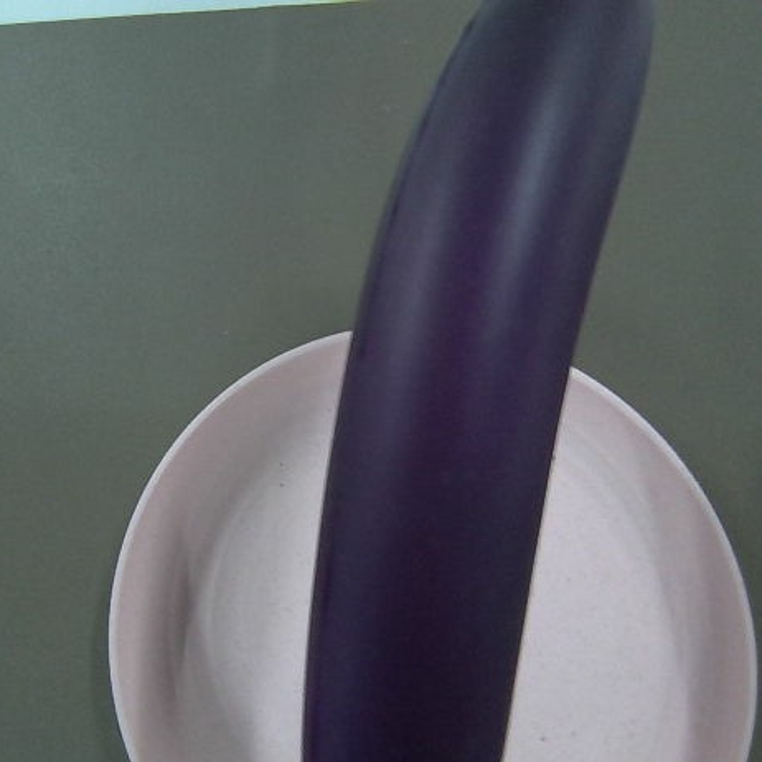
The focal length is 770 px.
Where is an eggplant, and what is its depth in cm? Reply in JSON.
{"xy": [507, 182], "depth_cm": 7.3}
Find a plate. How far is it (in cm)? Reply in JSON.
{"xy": [635, 680], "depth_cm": 24.9}
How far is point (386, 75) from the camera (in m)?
0.297
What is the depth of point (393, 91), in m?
0.296
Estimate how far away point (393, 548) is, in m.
0.078
